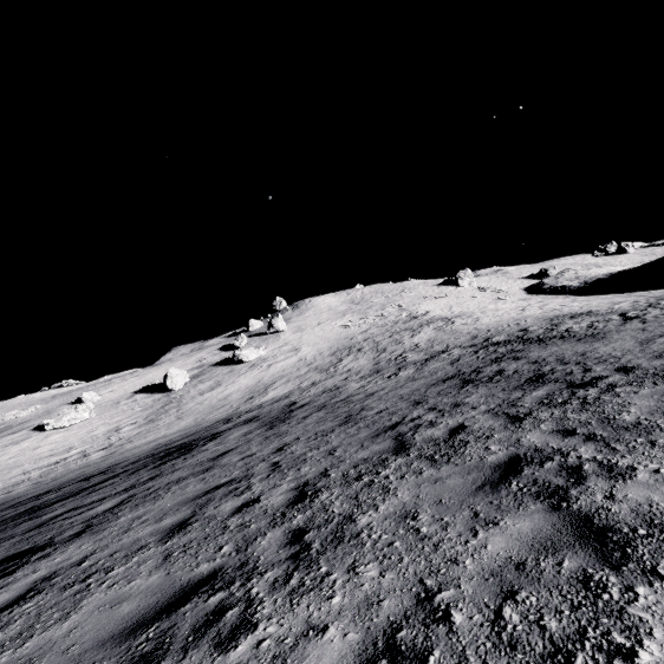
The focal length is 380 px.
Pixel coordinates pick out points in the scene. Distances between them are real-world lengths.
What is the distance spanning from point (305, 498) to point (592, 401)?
5.25m

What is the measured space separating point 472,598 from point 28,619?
16.9 ft

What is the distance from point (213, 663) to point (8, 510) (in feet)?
49.1

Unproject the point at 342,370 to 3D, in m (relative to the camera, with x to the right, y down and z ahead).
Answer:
(0.67, 2.82, 27.58)

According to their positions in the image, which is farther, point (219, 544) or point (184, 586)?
point (219, 544)

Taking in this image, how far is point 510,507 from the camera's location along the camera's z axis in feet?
13.4

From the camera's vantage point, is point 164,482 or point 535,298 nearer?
point 164,482

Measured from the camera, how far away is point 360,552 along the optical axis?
13.1ft

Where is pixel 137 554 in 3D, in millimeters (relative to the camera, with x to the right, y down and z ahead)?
(-2904, 3323, 5572)

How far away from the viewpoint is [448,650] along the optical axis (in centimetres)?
253

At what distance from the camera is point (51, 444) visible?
1099 inches

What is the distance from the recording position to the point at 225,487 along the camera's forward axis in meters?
7.92

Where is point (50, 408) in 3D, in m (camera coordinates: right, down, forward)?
(-29.96, 8.15, 38.97)

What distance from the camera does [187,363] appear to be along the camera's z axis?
45944 millimetres

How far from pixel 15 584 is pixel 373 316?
158ft

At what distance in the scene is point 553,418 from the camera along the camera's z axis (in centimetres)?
650

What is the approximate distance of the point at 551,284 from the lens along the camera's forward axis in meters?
54.6

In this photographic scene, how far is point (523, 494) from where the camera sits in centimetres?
427

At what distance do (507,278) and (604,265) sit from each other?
1932 centimetres

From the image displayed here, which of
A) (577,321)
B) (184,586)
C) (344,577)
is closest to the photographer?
(344,577)

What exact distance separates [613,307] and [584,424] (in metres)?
20.4

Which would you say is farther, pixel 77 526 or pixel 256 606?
pixel 77 526

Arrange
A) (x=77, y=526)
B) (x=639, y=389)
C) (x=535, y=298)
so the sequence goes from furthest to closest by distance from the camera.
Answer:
(x=535, y=298), (x=77, y=526), (x=639, y=389)
